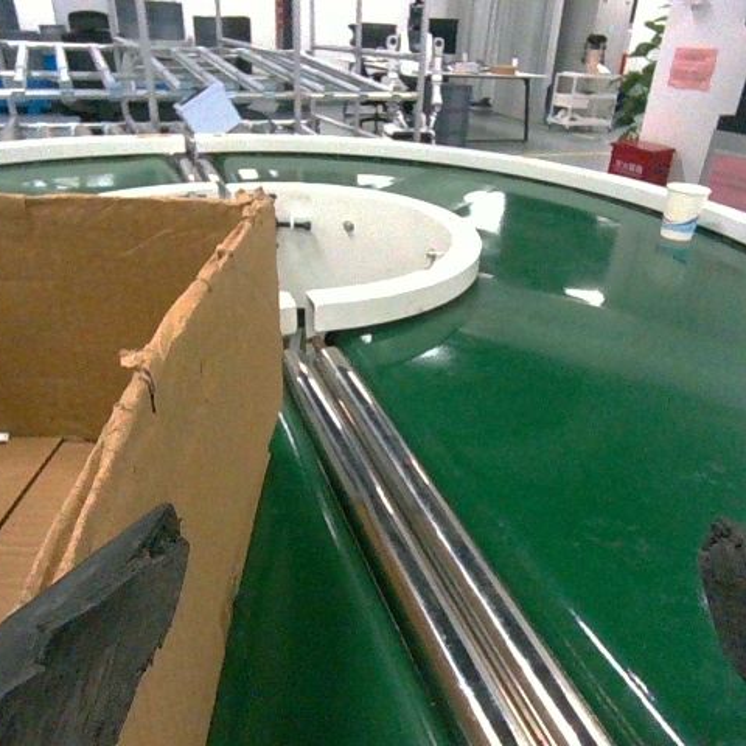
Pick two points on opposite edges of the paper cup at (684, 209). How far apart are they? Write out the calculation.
Actual span ≈ 10.5 cm
Edge pixels: (679, 241), (689, 183)
Apparent span = sqrt((689 - 679)^2 + (241 - 183)^2) = 59 px
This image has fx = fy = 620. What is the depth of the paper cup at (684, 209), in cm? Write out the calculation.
Distance = focal length * actual span / apparent span = 620 * 10.5 / 59 = 110.3 cm
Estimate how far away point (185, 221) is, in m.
0.374
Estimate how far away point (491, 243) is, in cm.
100.5
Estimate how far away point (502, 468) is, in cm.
49.1
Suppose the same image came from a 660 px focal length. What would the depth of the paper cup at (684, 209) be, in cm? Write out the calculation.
Distance = focal length * actual span / apparent span = 660 * 10.5 / 59 = 117.5 cm
